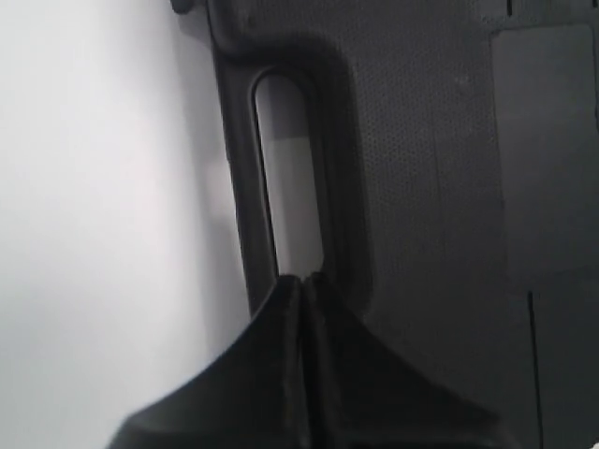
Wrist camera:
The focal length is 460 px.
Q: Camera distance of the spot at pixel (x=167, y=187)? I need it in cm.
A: Roughly 21.5 cm.
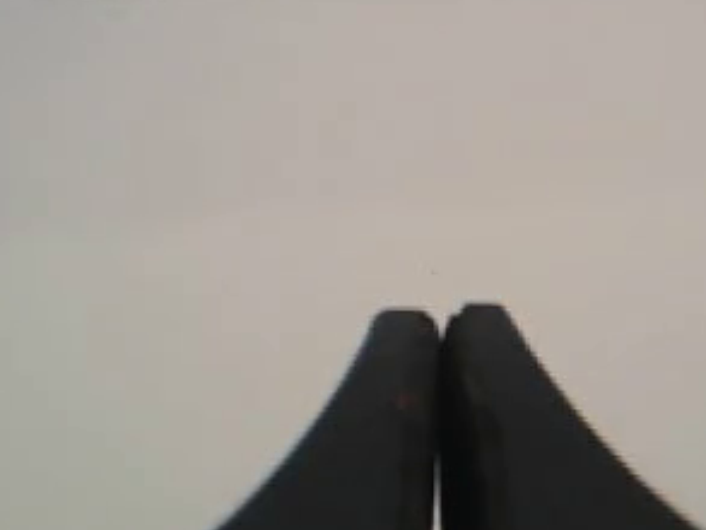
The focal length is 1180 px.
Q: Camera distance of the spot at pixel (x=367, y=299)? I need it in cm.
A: Roughly 44.0 cm.
